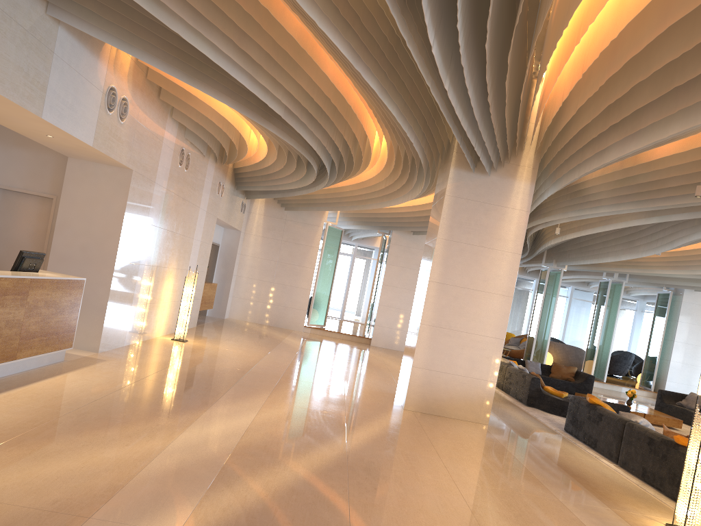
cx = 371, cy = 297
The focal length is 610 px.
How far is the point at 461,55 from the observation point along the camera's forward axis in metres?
4.98

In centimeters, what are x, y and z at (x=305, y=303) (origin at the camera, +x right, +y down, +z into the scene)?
(-200, 15, 1842)

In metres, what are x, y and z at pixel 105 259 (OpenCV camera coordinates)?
(-3.71, -0.53, 8.46)

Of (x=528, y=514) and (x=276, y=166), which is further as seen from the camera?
(x=276, y=166)

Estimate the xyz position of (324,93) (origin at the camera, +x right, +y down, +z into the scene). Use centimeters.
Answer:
(-57, -250, 742)

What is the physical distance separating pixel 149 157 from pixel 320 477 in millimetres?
6130

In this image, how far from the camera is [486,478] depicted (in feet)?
19.2

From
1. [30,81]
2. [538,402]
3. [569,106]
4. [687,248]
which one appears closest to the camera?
[30,81]

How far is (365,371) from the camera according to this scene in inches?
474

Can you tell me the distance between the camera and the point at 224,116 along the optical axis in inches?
392

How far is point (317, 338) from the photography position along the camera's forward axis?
17.2 meters

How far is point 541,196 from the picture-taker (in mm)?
9846

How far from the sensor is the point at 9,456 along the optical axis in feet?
13.4

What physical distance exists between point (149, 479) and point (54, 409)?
69.5 inches

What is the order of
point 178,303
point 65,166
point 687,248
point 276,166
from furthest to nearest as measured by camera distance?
1. point 687,248
2. point 276,166
3. point 178,303
4. point 65,166

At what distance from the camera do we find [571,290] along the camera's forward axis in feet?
85.8

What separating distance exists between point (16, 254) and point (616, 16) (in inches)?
322

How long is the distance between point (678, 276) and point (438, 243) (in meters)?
10.2

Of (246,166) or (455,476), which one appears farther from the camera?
(246,166)

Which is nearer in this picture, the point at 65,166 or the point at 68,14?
the point at 68,14

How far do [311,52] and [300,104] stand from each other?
1.26 m

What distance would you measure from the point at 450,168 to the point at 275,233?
412 inches

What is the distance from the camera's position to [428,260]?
29.7 ft
